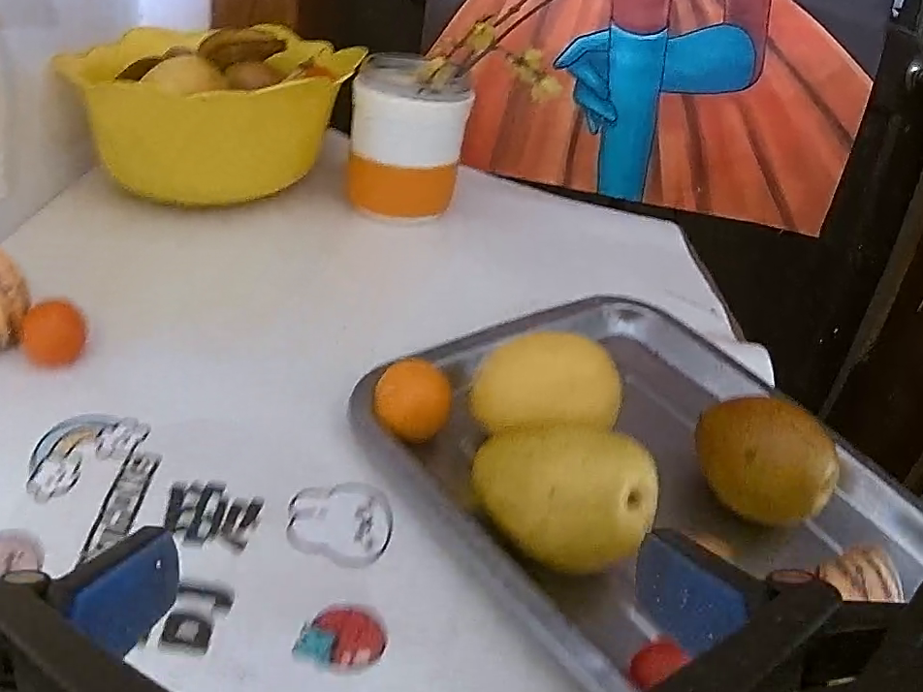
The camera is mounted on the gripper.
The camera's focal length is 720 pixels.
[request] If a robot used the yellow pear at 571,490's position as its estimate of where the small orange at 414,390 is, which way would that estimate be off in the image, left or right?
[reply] Right
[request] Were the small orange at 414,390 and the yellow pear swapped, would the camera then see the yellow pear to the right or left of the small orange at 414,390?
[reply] Left
